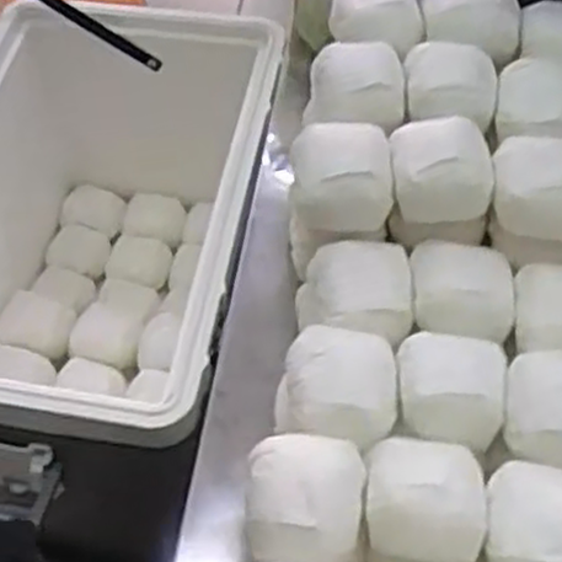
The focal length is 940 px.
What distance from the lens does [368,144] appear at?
0.691m

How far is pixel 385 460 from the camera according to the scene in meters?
0.597

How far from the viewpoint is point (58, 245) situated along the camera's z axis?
1177mm

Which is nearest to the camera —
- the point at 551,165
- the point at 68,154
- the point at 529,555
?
the point at 529,555

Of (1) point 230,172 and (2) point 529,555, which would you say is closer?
(2) point 529,555

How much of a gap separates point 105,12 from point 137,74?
0.261ft

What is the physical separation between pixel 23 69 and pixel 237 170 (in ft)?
1.134

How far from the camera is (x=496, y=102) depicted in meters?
0.727

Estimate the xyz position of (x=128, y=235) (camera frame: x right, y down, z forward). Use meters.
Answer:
(-0.194, -0.058, 1.183)

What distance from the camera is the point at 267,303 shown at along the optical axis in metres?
0.775

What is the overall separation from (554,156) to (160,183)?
0.635 m

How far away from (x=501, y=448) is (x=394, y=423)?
0.229ft

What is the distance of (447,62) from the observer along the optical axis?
0.740 metres

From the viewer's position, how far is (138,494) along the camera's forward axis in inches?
36.85

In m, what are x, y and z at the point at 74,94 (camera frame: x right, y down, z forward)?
(-0.250, -0.227, 1.122)

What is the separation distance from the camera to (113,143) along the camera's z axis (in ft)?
3.817

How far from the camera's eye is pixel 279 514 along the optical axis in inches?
21.87

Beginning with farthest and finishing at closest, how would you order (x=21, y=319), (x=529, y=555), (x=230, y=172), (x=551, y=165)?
(x=21, y=319) > (x=230, y=172) > (x=551, y=165) > (x=529, y=555)

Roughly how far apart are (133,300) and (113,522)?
29.9 centimetres

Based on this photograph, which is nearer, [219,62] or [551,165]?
[551,165]

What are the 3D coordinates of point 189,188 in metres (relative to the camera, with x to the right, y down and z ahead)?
(-0.117, -0.119, 1.202)

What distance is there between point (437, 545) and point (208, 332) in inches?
11.46

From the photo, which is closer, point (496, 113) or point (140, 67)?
point (496, 113)
